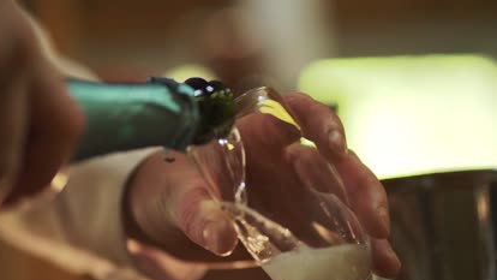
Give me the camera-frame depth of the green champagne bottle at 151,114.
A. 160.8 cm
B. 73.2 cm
B.

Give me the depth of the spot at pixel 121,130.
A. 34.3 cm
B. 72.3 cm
B.

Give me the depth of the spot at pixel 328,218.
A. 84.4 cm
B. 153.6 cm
A.

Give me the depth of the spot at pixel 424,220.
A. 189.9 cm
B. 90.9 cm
B.

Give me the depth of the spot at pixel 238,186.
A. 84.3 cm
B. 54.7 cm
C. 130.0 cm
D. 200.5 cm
A.

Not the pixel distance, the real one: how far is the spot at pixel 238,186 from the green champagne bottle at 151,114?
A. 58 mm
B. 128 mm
B.

